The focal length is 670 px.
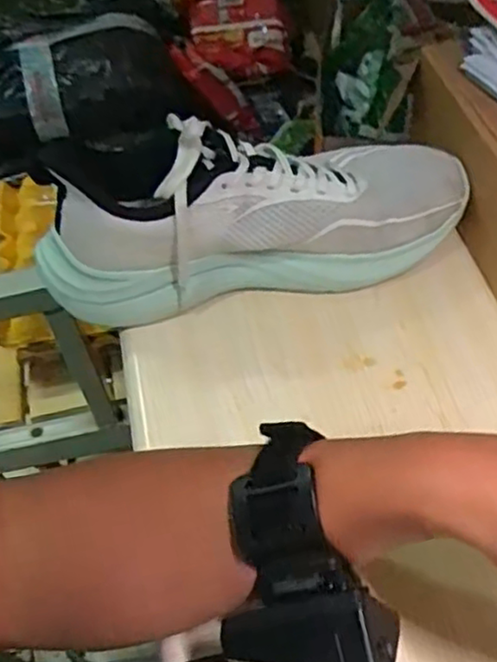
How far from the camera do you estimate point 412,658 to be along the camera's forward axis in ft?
0.988

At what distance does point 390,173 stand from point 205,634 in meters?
0.303

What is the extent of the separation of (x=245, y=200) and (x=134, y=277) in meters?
0.084

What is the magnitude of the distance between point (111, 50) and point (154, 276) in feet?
2.225

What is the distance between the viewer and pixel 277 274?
1.453 ft

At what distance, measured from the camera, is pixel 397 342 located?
42.6cm

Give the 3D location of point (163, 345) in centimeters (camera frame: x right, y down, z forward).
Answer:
(-5.5, 1.0, 44.1)

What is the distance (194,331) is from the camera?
0.445 metres

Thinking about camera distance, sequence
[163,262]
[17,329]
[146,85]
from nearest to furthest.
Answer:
[163,262] < [17,329] < [146,85]

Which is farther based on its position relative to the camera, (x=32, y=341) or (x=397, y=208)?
(x=32, y=341)

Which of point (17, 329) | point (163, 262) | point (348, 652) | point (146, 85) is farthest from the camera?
point (146, 85)

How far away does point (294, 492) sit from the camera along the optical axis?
0.264 m

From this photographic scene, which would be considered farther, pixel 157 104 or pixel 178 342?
pixel 157 104

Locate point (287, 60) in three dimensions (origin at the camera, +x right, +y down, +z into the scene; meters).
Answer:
(0.062, -0.419, 1.064)

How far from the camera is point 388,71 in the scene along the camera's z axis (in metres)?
0.692

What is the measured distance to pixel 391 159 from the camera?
457 mm

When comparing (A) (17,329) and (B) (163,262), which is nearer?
(B) (163,262)

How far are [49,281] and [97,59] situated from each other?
2.064 feet

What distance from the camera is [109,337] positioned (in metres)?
0.805

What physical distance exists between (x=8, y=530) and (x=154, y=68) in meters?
0.861

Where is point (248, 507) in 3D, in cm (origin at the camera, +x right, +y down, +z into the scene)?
(0.0, 7.3, 27.3)

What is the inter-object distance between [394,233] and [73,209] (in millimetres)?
198

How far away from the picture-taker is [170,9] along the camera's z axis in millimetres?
1128
